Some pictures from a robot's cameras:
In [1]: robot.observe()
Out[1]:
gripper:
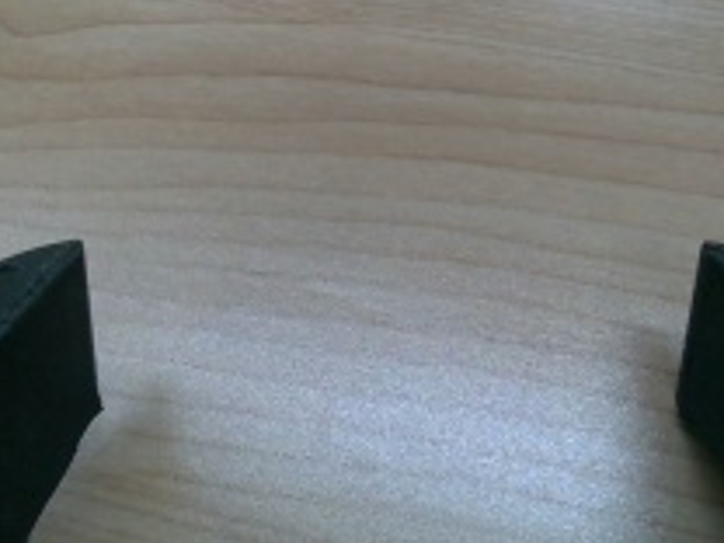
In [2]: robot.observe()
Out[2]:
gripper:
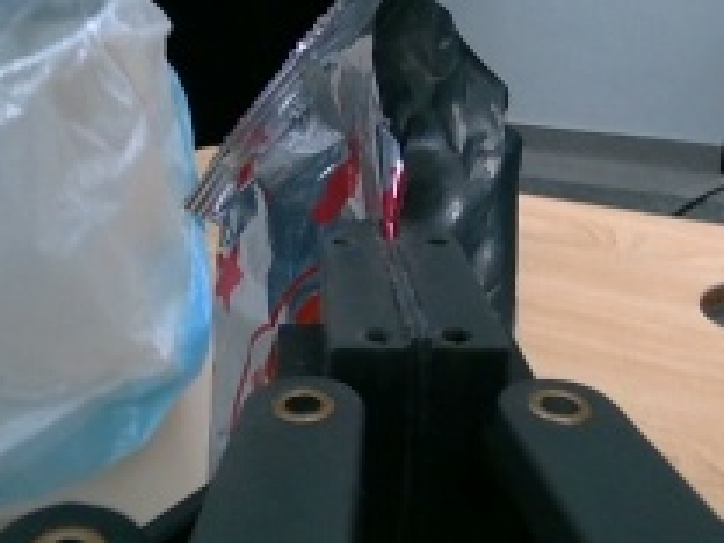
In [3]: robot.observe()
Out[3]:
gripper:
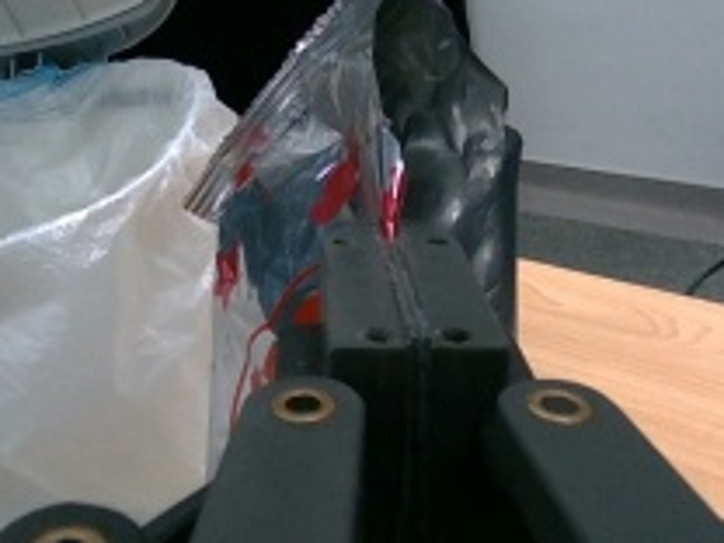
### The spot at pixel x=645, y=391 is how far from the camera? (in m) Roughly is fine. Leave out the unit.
0.47

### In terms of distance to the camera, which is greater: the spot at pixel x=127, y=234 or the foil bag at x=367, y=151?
spot at pixel x=127, y=234

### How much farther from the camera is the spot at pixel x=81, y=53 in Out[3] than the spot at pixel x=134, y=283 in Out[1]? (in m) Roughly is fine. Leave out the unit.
0.25

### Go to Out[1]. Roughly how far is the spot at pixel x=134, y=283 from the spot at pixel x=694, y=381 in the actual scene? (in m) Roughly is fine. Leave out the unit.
0.08

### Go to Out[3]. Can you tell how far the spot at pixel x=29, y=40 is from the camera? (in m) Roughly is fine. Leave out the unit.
0.36

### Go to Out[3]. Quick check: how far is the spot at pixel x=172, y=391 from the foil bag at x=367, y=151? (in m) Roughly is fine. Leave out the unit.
0.13

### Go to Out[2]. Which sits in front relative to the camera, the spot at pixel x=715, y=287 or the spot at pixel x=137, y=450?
spot at pixel x=137, y=450

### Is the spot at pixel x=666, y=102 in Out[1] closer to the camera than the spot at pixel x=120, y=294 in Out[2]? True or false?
True.

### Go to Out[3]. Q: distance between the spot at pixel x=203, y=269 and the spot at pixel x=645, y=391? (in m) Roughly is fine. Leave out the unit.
0.32

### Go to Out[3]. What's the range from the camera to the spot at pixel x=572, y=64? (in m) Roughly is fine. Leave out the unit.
1.82

